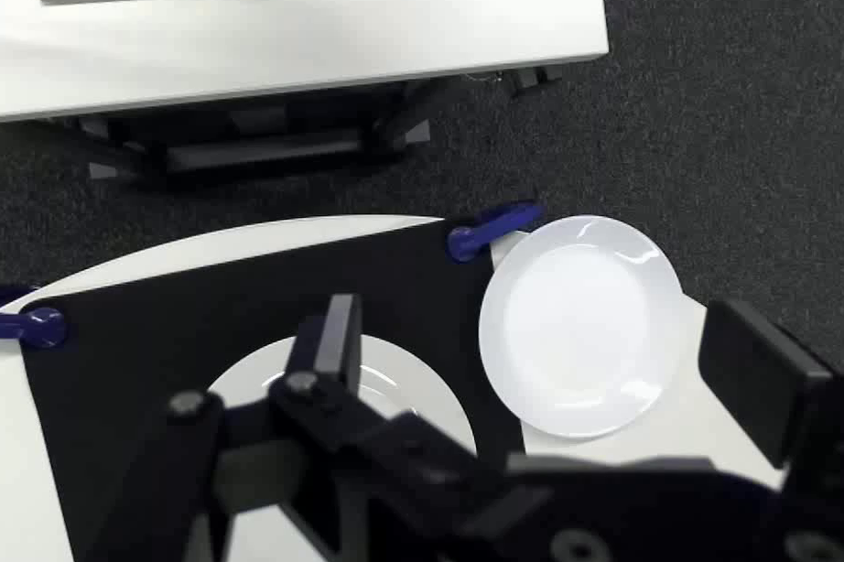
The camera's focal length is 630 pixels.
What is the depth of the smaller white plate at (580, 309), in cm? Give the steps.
Actual span ≈ 18.9 cm
Opposite edges: (574, 437), (586, 216)
Span in pixels = √((586 − 574)² + (437 − 216)²) = 221 px
Depth = focal length × actual span ÷ span in pixels = 630 × 18.9 ÷ 221 = 53.9 cm
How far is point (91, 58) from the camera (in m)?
0.45
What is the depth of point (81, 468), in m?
0.48
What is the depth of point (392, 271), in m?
0.51
